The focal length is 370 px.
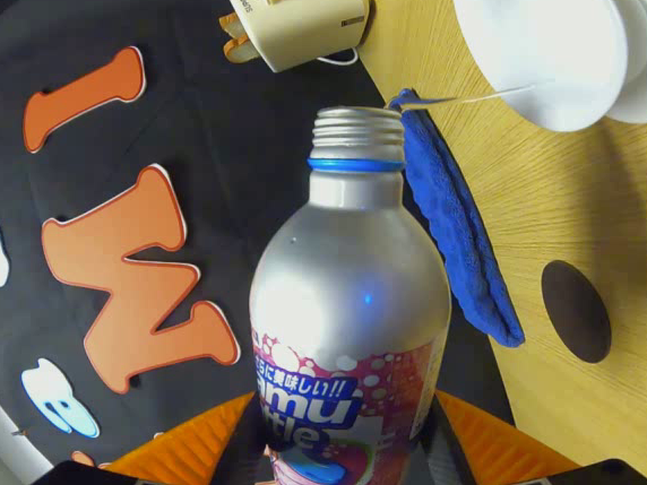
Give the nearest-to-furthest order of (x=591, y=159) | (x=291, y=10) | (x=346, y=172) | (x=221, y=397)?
(x=346, y=172) < (x=591, y=159) < (x=291, y=10) < (x=221, y=397)

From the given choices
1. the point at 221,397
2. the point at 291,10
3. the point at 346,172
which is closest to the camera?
the point at 346,172

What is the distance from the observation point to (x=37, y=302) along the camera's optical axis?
1.809 ft

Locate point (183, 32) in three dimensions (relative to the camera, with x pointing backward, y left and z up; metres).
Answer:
(-0.496, 0.246, 0.416)

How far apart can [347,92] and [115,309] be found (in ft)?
1.87

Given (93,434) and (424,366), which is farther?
(93,434)

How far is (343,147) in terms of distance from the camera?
0.309ft

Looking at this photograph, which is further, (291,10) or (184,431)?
(291,10)

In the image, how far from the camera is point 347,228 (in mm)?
96

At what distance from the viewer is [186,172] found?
55.5 centimetres

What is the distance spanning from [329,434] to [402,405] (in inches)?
0.97

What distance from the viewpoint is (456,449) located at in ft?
0.29

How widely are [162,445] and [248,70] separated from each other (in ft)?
2.04

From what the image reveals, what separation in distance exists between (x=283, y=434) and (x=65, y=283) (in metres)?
0.65

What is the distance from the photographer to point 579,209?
19.2 centimetres

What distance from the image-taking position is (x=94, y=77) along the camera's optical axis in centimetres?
51.9

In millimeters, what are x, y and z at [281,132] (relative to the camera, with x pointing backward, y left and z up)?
(-557, 69, 201)

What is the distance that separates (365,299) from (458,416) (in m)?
0.07

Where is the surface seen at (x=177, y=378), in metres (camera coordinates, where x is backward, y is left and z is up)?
(-0.524, 0.244, -0.251)

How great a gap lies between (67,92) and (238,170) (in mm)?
431

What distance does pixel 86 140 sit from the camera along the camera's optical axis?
0.57m

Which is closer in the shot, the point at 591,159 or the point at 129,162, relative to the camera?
the point at 591,159

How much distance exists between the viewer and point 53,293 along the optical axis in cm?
55.0
